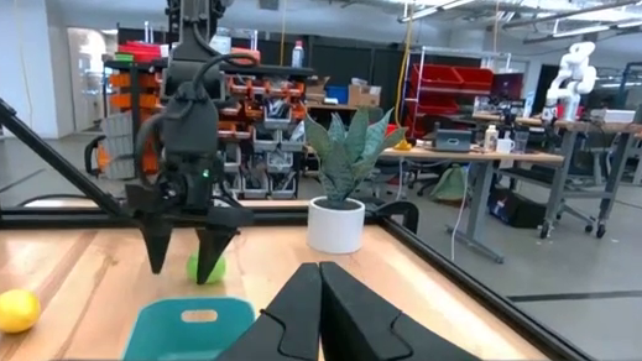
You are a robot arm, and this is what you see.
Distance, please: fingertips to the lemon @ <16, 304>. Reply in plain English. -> Close to 403 mm.
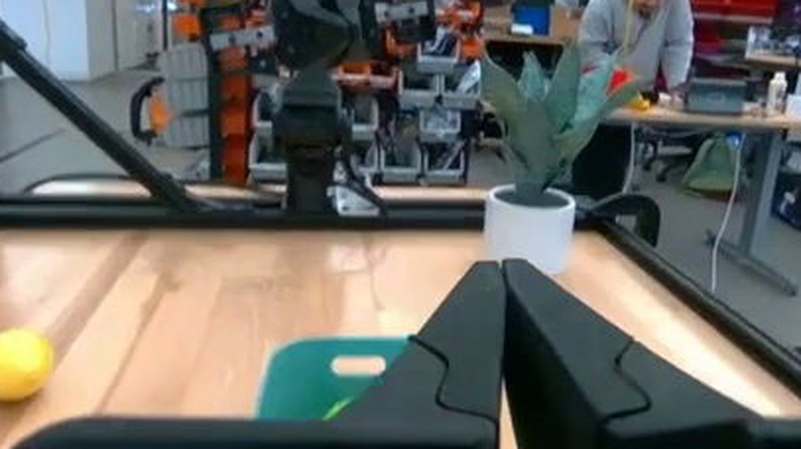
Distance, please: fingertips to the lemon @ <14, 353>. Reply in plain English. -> Close to 404 mm.
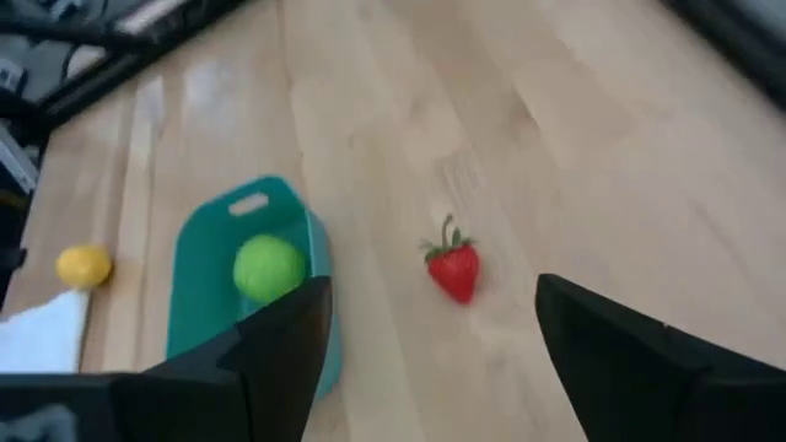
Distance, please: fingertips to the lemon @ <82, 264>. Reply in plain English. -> Close to 408 mm.
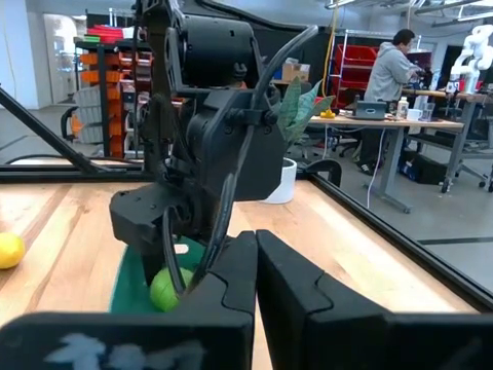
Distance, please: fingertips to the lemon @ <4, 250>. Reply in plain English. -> Close to 394 mm.
